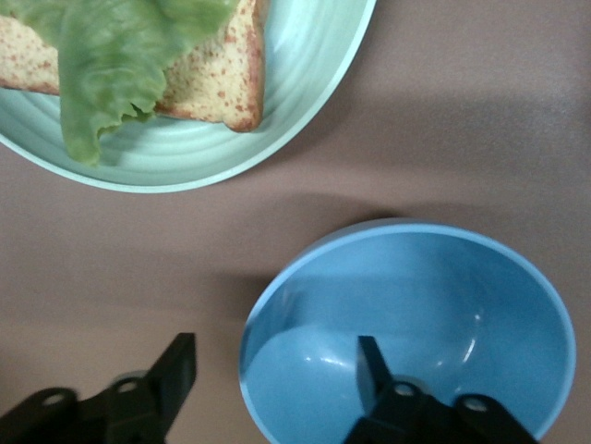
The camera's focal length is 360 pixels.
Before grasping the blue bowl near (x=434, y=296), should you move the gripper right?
yes

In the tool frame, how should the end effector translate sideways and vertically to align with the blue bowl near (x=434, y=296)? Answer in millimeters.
The gripper should go 82 millimeters to the right and 23 millimeters up.

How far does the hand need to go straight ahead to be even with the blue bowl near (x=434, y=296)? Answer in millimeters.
Looks like 26 millimeters.

